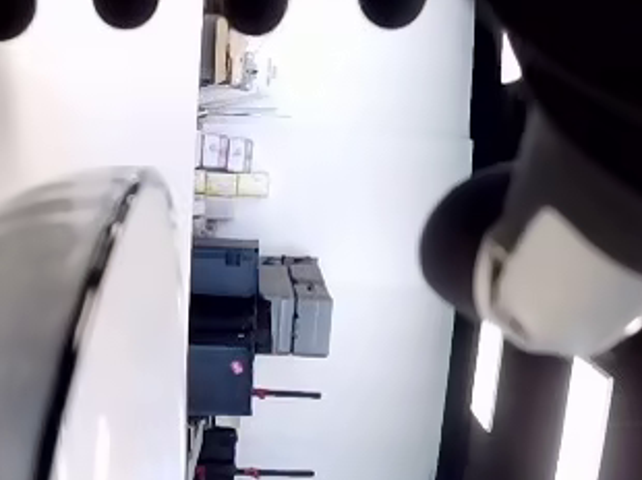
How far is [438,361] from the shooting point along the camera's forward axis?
374.3 cm

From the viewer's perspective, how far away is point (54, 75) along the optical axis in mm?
178

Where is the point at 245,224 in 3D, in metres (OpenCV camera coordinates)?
(-0.303, -0.063, 3.503)

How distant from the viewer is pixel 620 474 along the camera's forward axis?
8.763 feet

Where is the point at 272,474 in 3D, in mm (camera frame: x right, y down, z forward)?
(-205, 1024, 3696)

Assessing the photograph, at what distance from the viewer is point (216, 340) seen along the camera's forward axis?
2885mm

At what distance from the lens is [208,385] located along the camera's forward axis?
2.913m

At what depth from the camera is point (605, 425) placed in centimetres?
270.1

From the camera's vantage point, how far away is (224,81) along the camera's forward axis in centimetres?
336.0

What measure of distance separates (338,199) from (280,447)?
1.094 metres

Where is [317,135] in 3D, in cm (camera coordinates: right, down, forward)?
(-1.0, -42.0, 348.8)

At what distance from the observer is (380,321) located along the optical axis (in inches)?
144.24

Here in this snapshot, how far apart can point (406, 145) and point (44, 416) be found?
355.3 cm

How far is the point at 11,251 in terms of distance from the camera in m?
0.066
